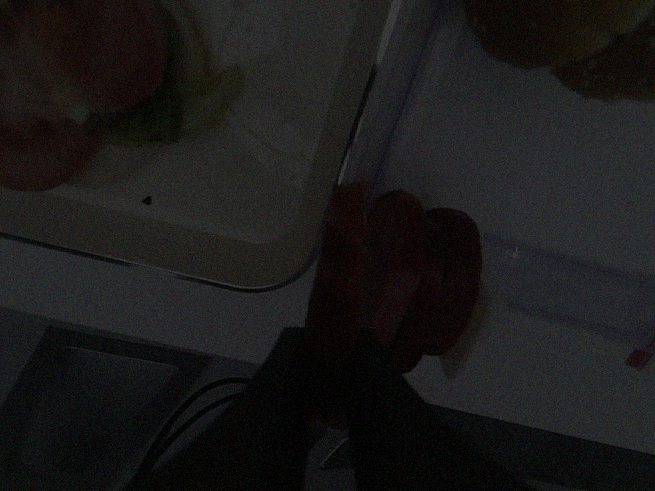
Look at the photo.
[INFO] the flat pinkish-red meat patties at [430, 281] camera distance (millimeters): 176
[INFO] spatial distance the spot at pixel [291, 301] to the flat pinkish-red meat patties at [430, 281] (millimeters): 91
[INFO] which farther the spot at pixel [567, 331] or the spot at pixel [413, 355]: spot at pixel [567, 331]
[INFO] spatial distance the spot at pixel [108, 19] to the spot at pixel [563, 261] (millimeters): 210
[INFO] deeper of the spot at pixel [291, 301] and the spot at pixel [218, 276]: spot at pixel [291, 301]
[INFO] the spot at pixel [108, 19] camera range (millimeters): 151
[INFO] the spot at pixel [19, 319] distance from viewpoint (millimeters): 480
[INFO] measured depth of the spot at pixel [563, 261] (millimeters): 236
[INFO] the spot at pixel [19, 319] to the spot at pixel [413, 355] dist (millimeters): 443
